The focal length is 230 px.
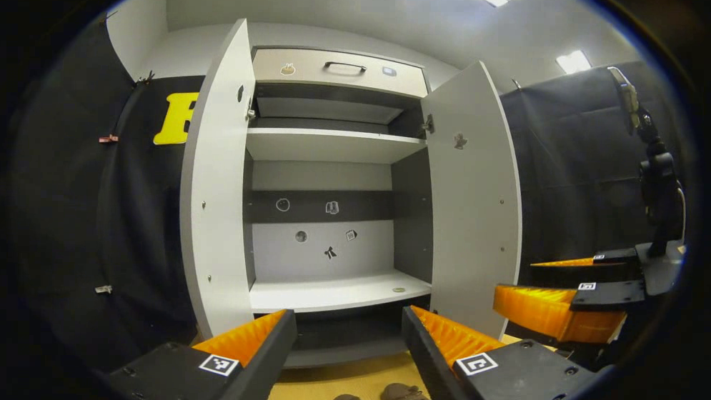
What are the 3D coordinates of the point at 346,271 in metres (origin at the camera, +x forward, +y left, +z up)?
(0.782, 0.032, -0.289)

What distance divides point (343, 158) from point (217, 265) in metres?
0.600

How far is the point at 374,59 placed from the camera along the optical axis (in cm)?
60.2

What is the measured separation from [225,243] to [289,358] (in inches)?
16.14

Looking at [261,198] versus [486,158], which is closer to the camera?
[486,158]

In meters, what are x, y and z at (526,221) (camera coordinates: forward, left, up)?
(0.846, -0.797, -0.110)

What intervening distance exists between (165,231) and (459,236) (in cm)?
104.7

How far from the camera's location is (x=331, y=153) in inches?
28.45

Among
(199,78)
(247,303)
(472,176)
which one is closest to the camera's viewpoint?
(247,303)

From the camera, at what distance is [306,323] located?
26.17 inches

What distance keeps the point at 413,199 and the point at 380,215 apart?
16.9 centimetres

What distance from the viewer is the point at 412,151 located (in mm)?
701

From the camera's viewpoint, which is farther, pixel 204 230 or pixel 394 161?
pixel 394 161

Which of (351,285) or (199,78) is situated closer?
(351,285)

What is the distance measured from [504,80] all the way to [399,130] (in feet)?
8.065

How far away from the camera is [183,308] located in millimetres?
678

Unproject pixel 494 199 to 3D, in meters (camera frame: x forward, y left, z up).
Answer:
(0.389, -0.273, 0.002)

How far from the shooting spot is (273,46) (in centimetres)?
51.7

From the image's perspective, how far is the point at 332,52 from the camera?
1.860 feet

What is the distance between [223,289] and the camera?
0.878ft

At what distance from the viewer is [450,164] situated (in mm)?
523

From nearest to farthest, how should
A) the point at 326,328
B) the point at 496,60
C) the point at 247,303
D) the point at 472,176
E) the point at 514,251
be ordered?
1. the point at 514,251
2. the point at 247,303
3. the point at 472,176
4. the point at 326,328
5. the point at 496,60

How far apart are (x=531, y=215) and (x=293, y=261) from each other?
1040 mm
